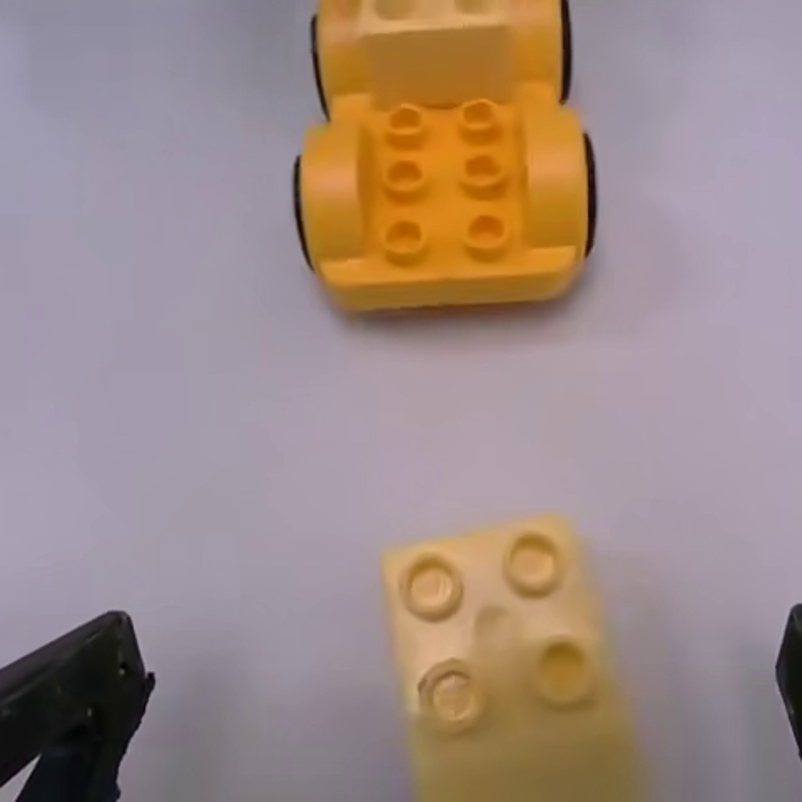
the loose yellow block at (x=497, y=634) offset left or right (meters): right 0.005
